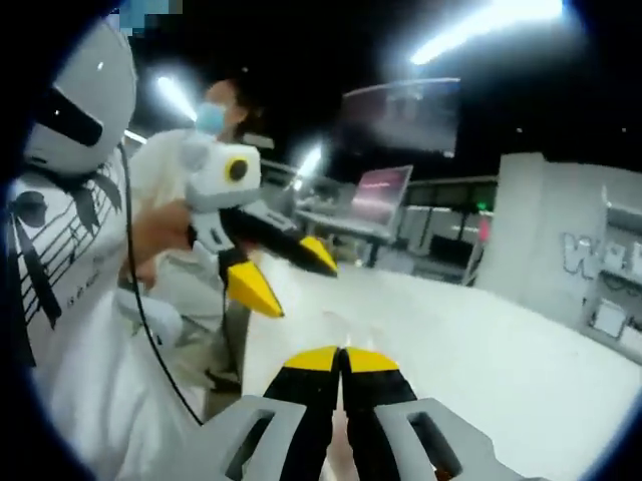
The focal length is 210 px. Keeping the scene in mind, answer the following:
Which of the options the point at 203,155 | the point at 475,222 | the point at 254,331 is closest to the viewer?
the point at 203,155

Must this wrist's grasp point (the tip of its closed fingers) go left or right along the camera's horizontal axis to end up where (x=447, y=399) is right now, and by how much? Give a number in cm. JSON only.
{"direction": "right", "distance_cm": 9.5}

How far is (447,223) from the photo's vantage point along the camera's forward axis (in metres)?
3.566

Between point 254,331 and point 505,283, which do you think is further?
point 505,283

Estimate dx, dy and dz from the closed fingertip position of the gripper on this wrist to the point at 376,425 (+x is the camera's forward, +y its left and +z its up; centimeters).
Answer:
(-8.0, -0.1, 0.2)

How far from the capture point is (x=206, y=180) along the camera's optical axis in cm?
16.5

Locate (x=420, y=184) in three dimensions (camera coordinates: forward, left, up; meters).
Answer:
(4.229, -1.873, 1.409)

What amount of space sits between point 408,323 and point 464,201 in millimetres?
3847

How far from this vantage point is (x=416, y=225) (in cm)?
422.0

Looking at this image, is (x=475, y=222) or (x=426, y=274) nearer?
(x=426, y=274)

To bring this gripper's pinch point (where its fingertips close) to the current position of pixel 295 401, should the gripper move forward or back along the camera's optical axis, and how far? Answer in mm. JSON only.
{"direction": "back", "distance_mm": 71}

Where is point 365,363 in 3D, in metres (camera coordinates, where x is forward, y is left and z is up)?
(0.090, -0.015, -0.054)

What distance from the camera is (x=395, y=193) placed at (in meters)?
0.680

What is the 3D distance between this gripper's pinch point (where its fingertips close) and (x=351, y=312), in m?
0.194

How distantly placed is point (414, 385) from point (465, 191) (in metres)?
4.052

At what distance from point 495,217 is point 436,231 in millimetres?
1518

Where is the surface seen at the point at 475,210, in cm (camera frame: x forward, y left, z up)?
(306.3, -244.1, 66.9)

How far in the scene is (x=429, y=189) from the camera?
4031 millimetres

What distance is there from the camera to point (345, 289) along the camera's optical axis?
1.405 feet

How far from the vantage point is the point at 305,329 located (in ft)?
0.757

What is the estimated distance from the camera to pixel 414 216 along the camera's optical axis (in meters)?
4.297

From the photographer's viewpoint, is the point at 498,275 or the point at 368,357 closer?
the point at 368,357

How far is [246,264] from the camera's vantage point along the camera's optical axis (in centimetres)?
16.1

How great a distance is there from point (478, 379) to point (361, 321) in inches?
7.30

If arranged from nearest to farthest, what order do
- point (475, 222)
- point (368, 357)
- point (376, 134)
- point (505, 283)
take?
point (368, 357)
point (376, 134)
point (505, 283)
point (475, 222)

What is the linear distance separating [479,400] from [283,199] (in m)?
4.721

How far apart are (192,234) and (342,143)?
85.2 cm
